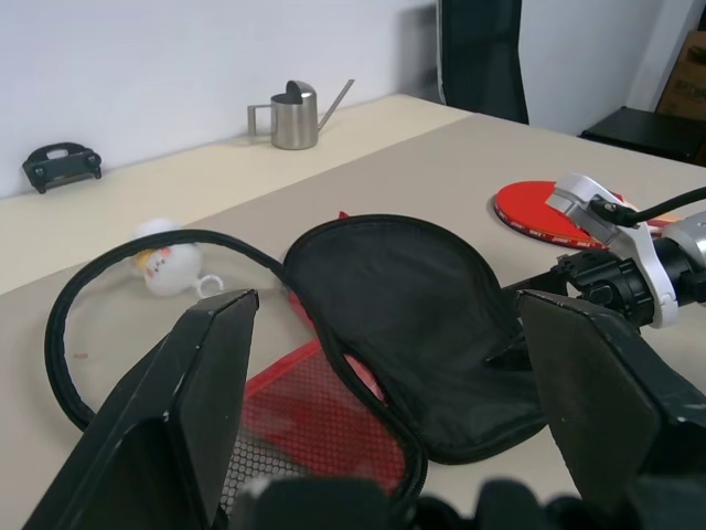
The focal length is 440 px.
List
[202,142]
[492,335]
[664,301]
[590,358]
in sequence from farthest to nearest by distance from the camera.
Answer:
[202,142]
[492,335]
[664,301]
[590,358]

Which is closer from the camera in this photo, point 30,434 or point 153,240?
point 30,434

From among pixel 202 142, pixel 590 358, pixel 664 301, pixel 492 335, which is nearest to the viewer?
pixel 590 358

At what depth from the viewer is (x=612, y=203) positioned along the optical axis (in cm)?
26.9

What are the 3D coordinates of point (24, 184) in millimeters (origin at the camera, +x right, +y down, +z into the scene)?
(-422, -108, 549)

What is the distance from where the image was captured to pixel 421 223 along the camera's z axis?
0.464 meters

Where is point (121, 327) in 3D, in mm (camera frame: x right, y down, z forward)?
(-184, 46, 342)

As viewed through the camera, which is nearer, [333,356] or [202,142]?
[333,356]

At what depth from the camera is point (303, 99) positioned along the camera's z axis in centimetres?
68.8

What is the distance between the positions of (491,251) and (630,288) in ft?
0.645

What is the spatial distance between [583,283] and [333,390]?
172 mm

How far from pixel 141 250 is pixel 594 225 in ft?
1.102

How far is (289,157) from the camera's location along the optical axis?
688 mm

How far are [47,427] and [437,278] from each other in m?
0.306

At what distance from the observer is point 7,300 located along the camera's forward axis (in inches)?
14.51

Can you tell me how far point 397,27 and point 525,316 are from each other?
1.030m

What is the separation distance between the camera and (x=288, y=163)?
0.665 meters

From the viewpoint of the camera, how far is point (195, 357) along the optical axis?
0.068 meters

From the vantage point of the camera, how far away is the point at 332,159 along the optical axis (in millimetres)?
686

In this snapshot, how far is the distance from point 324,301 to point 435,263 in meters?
0.117

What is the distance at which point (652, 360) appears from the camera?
0.218 ft

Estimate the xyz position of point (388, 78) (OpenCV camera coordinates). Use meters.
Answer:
(0.078, -0.446, 1.018)
